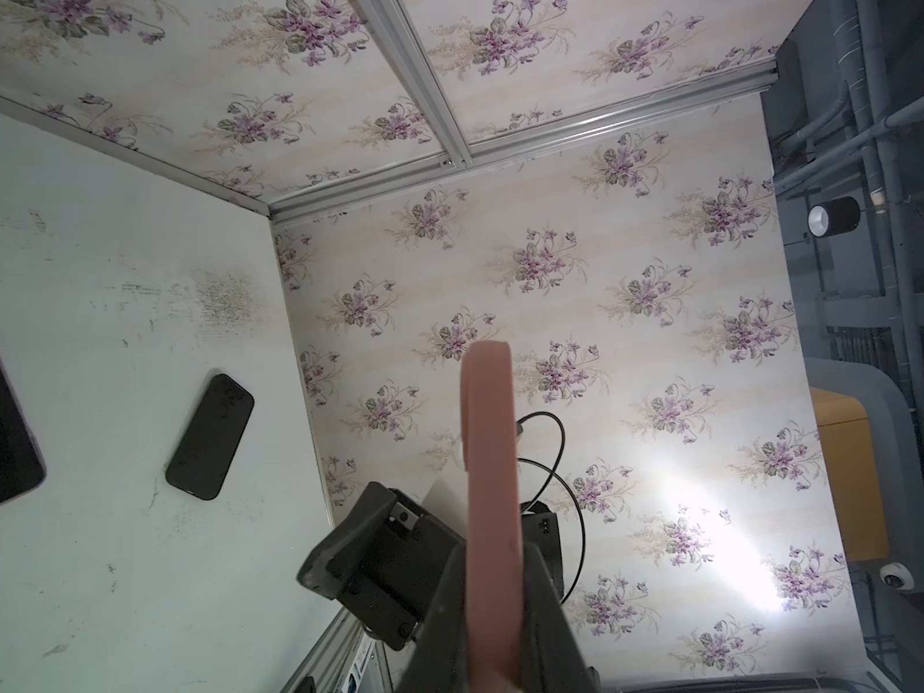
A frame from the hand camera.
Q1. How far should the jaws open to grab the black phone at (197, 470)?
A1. approximately 2.7 in

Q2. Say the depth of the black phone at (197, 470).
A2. approximately 19.6 in

